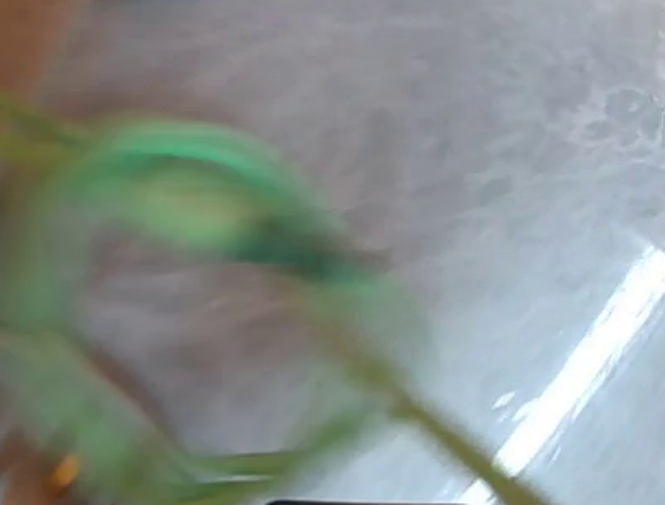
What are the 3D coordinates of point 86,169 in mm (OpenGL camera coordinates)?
(-61, 20, -165)

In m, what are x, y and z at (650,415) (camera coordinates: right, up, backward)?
(0.083, -0.043, -0.164)

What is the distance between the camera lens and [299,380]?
0.168 metres

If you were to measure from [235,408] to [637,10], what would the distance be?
0.142 metres

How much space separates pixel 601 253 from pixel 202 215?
9.7 centimetres

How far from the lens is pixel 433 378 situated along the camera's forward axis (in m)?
0.166

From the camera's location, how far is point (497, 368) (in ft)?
0.542

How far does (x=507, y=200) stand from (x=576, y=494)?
8.0cm

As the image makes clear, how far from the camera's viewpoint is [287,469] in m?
0.170

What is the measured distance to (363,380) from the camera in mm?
167

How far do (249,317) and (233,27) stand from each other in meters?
0.070

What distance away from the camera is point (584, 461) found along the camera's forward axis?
166mm

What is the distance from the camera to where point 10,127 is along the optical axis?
0.542 ft

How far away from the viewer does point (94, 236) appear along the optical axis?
167 mm

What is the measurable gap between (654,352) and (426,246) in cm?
6.6

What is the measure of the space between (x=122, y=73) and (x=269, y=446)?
3.91 inches

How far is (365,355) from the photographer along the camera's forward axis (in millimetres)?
166

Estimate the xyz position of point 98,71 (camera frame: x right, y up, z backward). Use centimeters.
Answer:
(-5.9, 4.5, -16.3)
